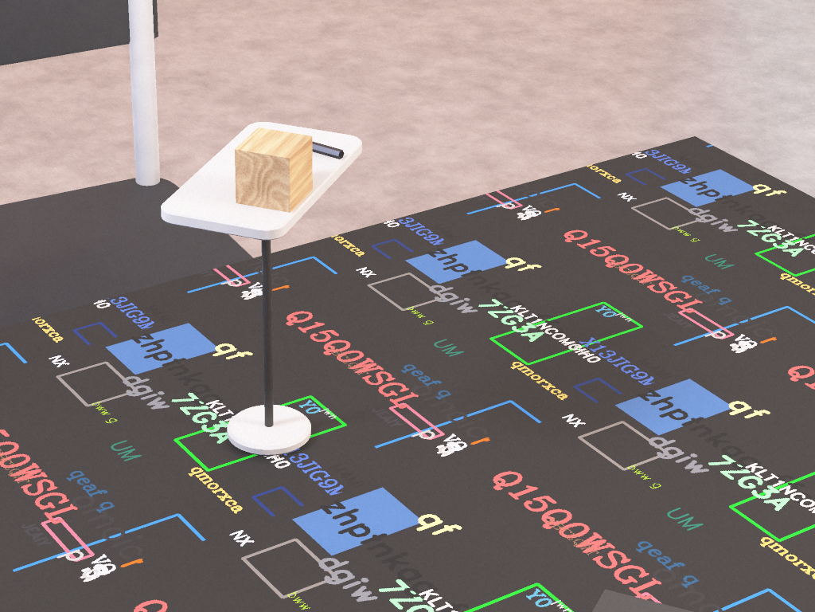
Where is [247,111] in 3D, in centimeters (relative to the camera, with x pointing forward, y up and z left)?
(373.2, 35.4, 29.1)

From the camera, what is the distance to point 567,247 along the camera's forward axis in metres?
1.664

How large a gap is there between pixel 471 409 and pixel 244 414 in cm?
16.0

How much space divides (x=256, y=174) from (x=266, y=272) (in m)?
0.105

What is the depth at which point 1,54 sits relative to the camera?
7.250 ft

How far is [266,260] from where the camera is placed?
133.5 cm

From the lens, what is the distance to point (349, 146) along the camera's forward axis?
1347mm

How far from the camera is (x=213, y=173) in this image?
1.306 m

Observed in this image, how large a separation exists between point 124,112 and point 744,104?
1145mm

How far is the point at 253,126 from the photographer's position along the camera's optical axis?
137.4 centimetres

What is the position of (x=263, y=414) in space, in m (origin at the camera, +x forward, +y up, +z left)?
(1.410, -0.075, 0.099)

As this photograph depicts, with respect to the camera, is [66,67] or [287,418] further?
[66,67]

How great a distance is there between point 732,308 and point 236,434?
0.421 meters

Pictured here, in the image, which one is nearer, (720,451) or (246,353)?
(720,451)

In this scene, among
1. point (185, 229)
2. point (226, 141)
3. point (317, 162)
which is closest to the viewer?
point (317, 162)

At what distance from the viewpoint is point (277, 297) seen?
1578 mm

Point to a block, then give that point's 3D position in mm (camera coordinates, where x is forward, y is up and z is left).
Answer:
(274,170), at (1247, 83, 81)

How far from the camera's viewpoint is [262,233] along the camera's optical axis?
1.237m
